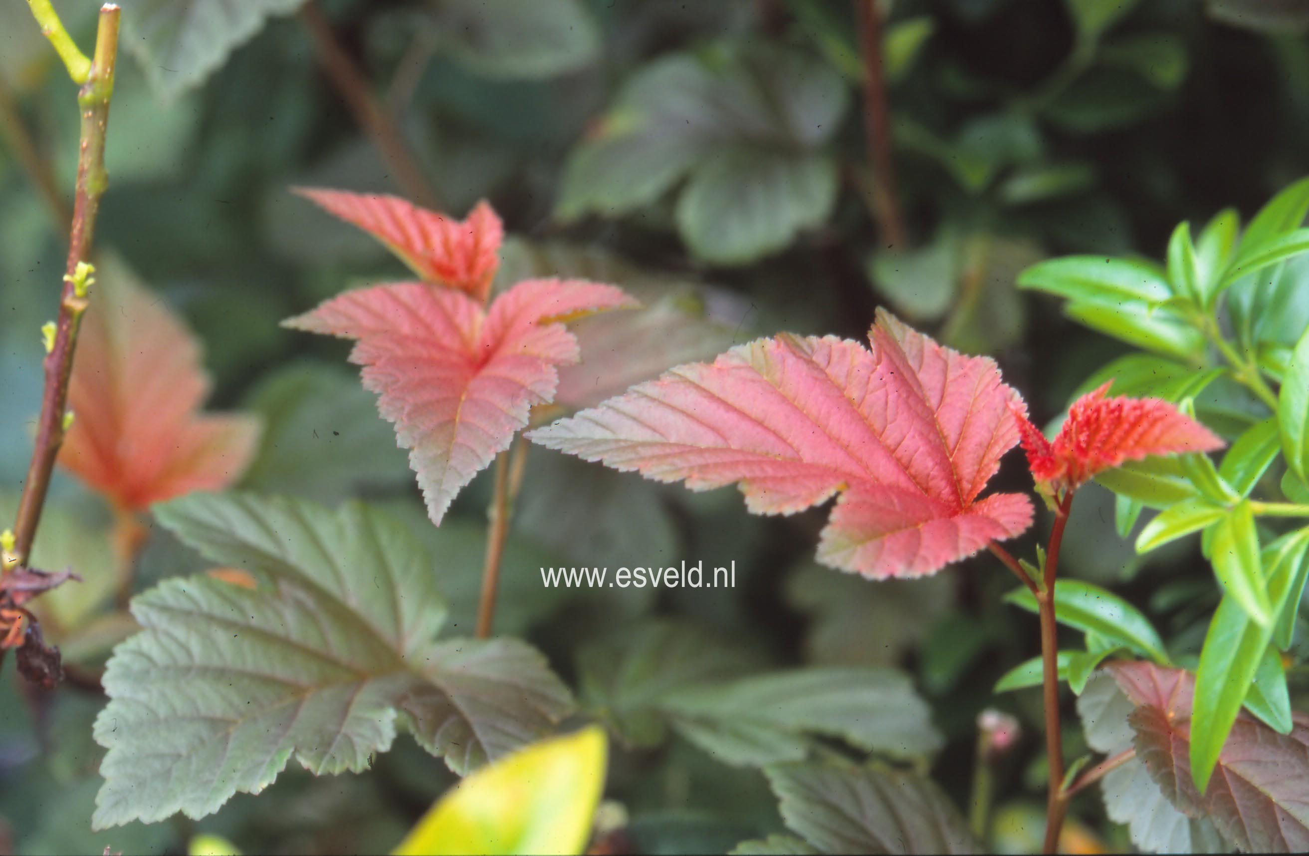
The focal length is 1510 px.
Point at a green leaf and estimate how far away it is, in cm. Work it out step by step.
Pixel: (297, 663)
Opposite edges: (105, 682), (529, 647)
Size in pixels = sqrt((529 - 105)**2 + (682 - 647)**2) = 425 px
Real size ~ 6.4 cm
Distance = focal length * real size / size in pixels = 1510 * 6.4 / 425 = 22.7 cm
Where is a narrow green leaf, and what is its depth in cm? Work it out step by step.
Pixel: (1223, 682)
Opposite edges: (1202, 792), (1238, 604)
Size in pixels = sqrt((1238 - 1202)**2 + (792 - 604)**2) = 191 px
Real size ~ 2.4 cm
Distance = focal length * real size / size in pixels = 1510 * 2.4 / 191 = 19.0 cm
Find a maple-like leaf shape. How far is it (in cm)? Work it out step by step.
Pixel: (830, 440)
Opposite edges: (532, 432), (1030, 503)
Size in pixels = sqrt((1030 - 532)**2 + (503 - 432)**2) = 503 px
Real size ~ 6.6 cm
Distance = focal length * real size / size in pixels = 1510 * 6.6 / 503 = 19.8 cm
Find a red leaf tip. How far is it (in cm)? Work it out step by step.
Pixel: (423, 237)
Opposite edges: (292, 187), (499, 266)
Size in pixels = sqrt((499 - 292)**2 + (266 - 187)**2) = 222 px
Real size ~ 3.5 cm
Distance = focal length * real size / size in pixels = 1510 * 3.5 / 222 = 23.8 cm
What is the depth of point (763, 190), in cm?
33.0
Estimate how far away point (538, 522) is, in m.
0.356
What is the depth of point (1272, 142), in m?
0.326
